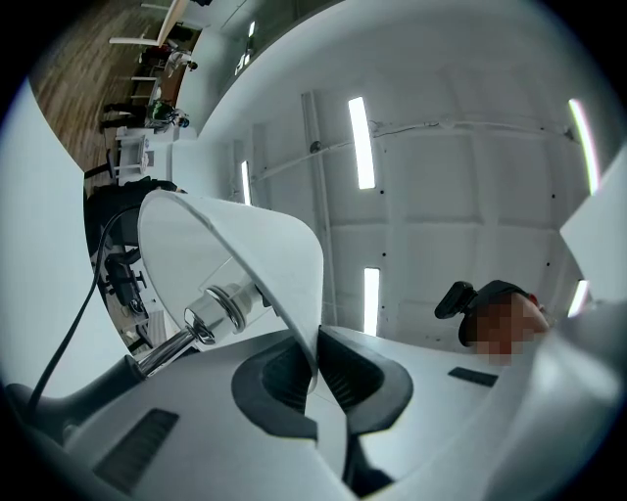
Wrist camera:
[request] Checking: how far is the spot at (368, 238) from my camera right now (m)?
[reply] 2.44m
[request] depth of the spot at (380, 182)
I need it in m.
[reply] 2.11m
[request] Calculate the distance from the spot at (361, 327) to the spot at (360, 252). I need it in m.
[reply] 1.60m
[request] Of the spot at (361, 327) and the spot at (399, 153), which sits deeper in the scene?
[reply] The spot at (361, 327)
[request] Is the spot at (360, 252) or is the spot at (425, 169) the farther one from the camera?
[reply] The spot at (360, 252)
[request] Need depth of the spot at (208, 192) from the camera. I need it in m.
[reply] 3.21m
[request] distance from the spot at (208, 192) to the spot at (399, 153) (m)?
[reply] 4.30m
